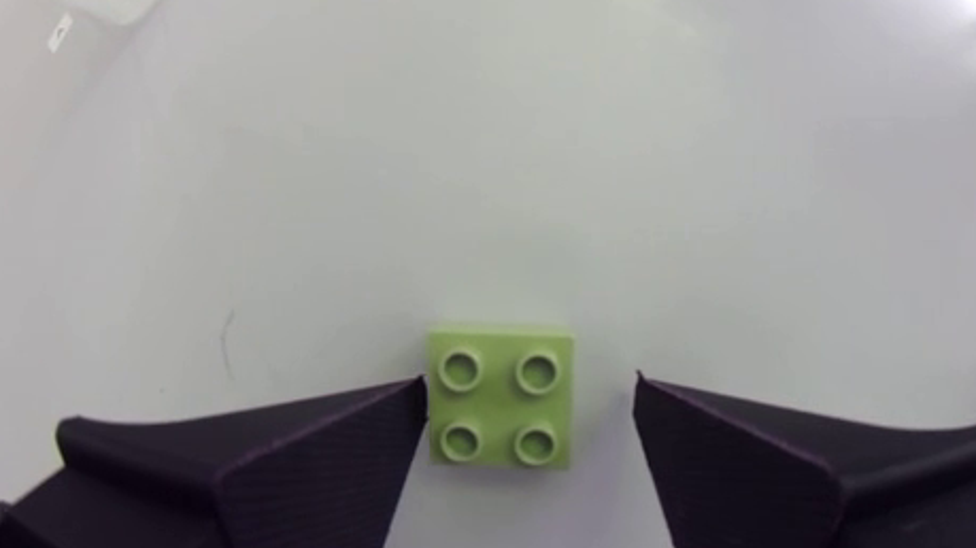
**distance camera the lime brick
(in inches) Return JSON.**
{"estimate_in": 4.0}

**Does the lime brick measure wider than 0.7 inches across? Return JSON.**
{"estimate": true}

